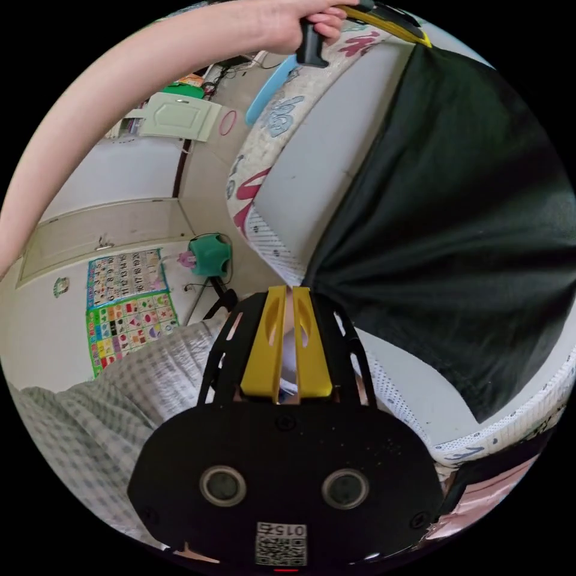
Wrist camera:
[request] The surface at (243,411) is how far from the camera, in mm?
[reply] Approximately 47 mm
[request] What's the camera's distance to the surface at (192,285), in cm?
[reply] Approximately 118 cm
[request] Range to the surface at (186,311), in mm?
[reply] Approximately 1058 mm
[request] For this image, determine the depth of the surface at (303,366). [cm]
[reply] Approximately 7 cm
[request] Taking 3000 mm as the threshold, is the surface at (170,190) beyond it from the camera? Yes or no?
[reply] No
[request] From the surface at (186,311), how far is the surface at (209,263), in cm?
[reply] Approximately 38 cm
